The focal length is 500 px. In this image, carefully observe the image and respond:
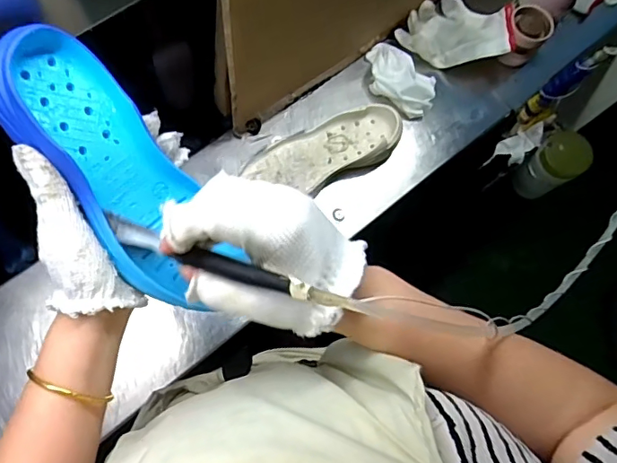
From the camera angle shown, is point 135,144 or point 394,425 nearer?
point 394,425

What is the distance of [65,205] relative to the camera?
12.82 inches

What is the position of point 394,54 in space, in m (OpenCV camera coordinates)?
(0.131, -0.273, 0.783)

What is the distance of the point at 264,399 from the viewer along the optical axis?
30.6 centimetres

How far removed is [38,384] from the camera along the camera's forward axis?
1.062 feet

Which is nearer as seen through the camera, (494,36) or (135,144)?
(135,144)

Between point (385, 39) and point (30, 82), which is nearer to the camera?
point (30, 82)

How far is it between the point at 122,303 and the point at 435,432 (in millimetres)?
218

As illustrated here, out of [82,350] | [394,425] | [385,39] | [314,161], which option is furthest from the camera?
[385,39]

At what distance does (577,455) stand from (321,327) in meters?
0.165

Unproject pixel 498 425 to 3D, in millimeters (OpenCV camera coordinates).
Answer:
(115, 119, 316)

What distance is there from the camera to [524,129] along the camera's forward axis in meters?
0.846

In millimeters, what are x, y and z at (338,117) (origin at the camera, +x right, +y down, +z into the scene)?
(43, -167, 736)

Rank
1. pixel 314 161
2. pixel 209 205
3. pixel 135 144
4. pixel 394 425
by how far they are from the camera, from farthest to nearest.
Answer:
pixel 314 161 > pixel 135 144 > pixel 209 205 > pixel 394 425

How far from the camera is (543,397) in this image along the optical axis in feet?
1.079

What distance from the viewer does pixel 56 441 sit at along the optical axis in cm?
31.3

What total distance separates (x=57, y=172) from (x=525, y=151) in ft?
2.547

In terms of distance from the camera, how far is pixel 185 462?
0.252 metres

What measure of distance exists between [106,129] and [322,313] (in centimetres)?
20.6

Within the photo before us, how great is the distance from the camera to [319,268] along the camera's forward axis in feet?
0.977

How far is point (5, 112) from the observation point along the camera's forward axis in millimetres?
310

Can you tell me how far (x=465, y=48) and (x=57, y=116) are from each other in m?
0.671

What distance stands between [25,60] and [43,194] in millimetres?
90
